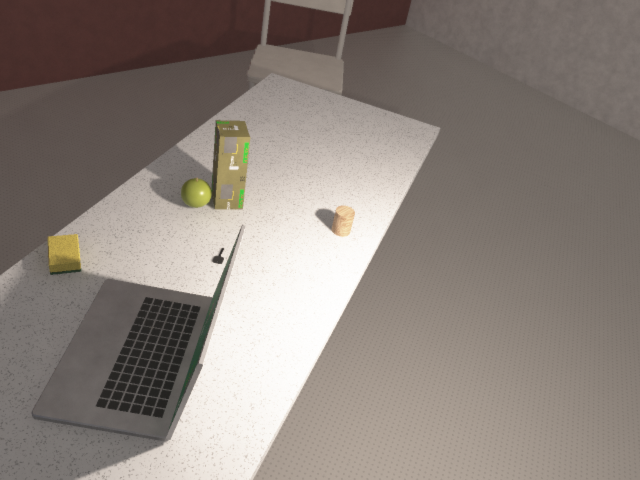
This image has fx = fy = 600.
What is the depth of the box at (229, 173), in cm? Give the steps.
Actual size ≈ 21.7 cm
Edge pixels: (227, 209), (233, 121)
Apparent size = sqrt((233 - 227)^2 + (209 - 121)^2) = 88 px
Distance = focal length * actual size / apparent size = 600 * 21.7 / 88 = 148.0 cm
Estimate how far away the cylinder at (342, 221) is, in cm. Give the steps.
Actual size ≈ 7.3 cm
Edge pixels: (340, 235), (346, 206)
Apparent size = sqrt((346 - 340)^2 + (235 - 206)^2) = 30 px
Distance = focal length * actual size / apparent size = 600 * 7.3 / 30 = 146.0 cm
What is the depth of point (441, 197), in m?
3.007
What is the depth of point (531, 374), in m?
2.166
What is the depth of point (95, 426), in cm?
95.9
